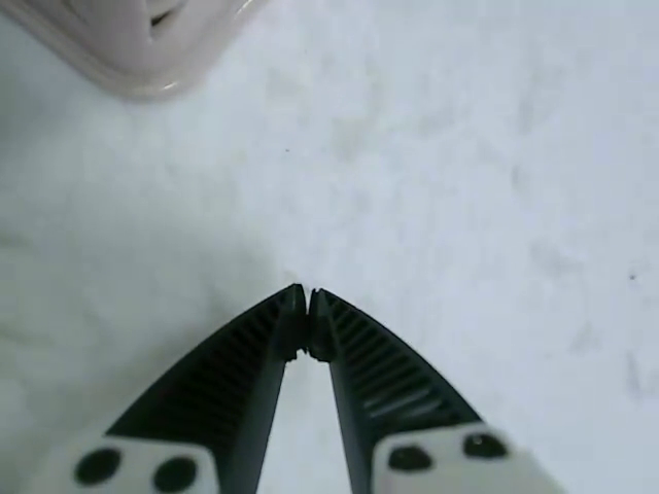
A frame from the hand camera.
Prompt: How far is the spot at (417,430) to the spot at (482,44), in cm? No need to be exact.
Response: 17 centimeters

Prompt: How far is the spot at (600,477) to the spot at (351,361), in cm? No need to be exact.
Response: 19 centimeters

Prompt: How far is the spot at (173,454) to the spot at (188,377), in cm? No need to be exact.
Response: 2 centimeters

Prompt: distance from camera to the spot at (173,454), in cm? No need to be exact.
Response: 8 centimeters

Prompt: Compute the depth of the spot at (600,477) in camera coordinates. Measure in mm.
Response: 222 millimeters

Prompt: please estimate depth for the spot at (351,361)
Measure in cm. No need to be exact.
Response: 10 centimeters

